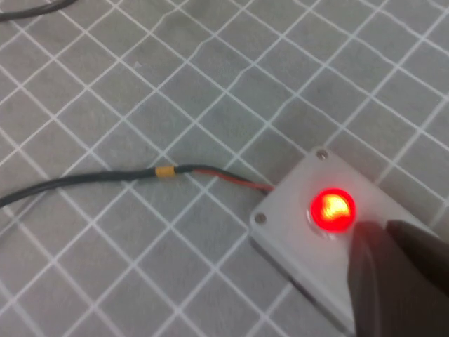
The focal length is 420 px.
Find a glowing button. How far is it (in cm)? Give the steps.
Position in the image: (332, 207)
Opposite edges: (310, 210), (355, 210)
Size in the image = 355 - 310 = 45 px
Physical size: about 2.6 cm
Distance from the camera = focal length * physical size / size in the image = 420 * 2.6 / 45 = 24.3 cm
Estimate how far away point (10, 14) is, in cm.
43.6
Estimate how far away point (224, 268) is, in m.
0.322
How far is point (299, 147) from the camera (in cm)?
35.7
